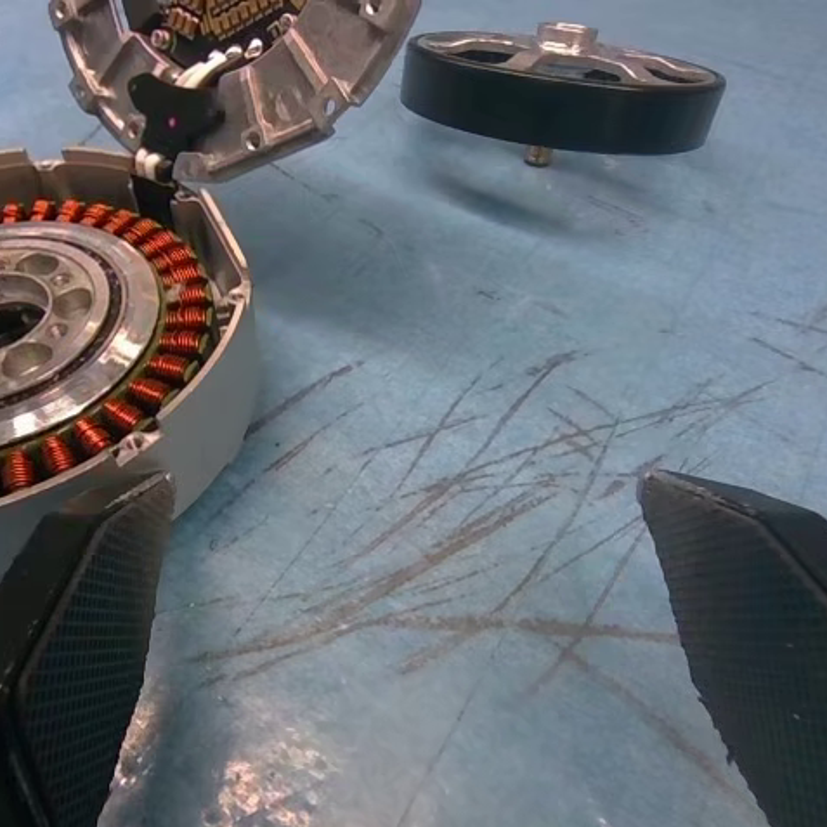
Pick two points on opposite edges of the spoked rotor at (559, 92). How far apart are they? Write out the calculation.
Real size: about 8.4 cm
Edge pixels: (407, 106), (723, 78)
Size in the image = sqrt((723 - 407)^2 + (106 - 78)^2) = 317 px
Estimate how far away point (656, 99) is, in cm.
15.7
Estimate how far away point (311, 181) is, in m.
0.197
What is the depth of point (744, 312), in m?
0.163
